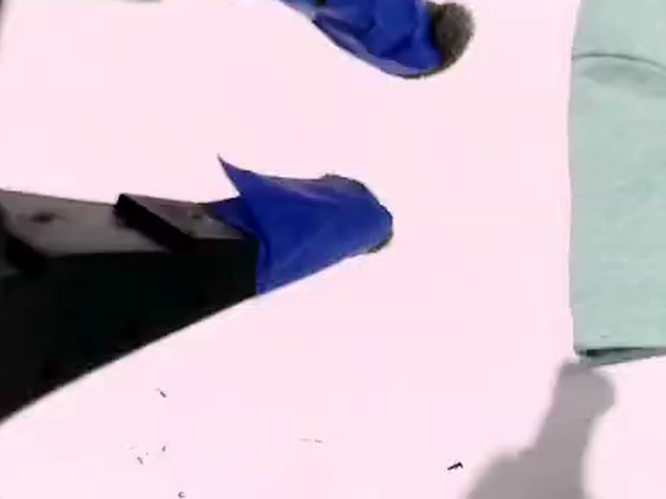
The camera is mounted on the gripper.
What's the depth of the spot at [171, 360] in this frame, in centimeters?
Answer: 28.6 cm
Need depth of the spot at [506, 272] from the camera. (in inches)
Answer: 7.6 in
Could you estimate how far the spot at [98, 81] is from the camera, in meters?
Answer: 0.361 m
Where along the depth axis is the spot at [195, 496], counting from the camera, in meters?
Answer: 0.263 m
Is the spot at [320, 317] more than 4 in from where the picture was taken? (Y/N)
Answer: Y
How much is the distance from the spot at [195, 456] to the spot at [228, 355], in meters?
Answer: 0.039 m
